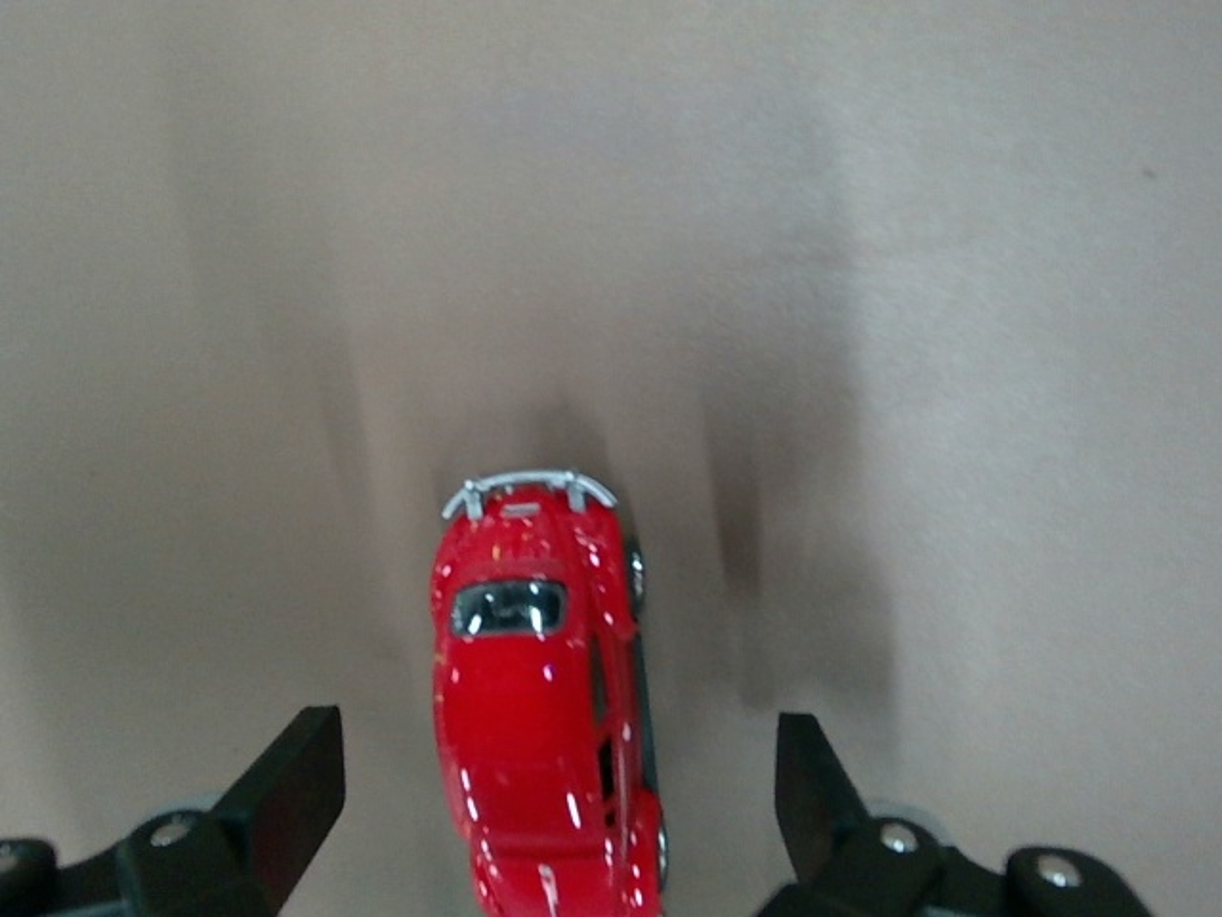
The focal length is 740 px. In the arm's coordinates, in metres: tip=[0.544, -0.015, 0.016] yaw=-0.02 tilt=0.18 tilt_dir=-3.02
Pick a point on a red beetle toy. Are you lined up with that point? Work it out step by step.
Red beetle toy: pixel (541, 709)
Going straight down, the gripper lands at: (567, 730)
Gap right in the image ≈ 0.000 m
Gap up in the image ≈ 0.013 m
Image right, in the arm's axes = (cos(yaw), sin(yaw)) = (cos(-0.02), sin(-0.02)) = (1.000, -0.020)
Image up, in the arm's axes = (-sin(yaw), cos(yaw)) = (0.020, 1.000)
Move = gap right · image right + gap up · image up = 0.000 · (1.000, -0.020) + 0.013 · (0.020, 1.000) = (0.000, 0.013) m
New position = tip + move = (0.544, -0.015) + (0.000, 0.013) = (0.544, -0.002) m
Distance to move = √(0.000² + 0.013²) = 0.013 m
Lined up (within 0.02 m)? 0.013 < 0.02, so yes
